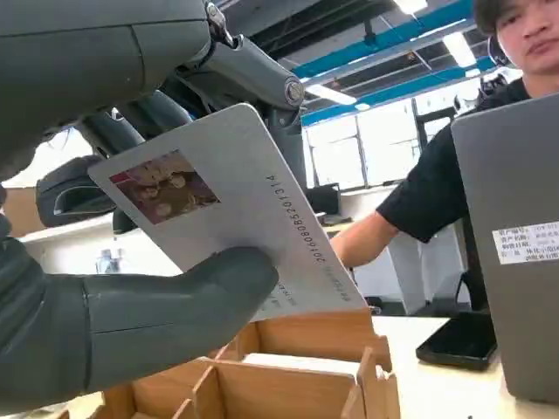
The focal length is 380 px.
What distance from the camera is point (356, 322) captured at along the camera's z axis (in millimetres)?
207

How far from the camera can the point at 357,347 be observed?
20.9 cm

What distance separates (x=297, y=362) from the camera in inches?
9.31

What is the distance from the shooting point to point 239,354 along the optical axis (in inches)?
9.55

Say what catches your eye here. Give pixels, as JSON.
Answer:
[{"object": "card", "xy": [237, 205]}]

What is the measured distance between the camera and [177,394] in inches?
10.39
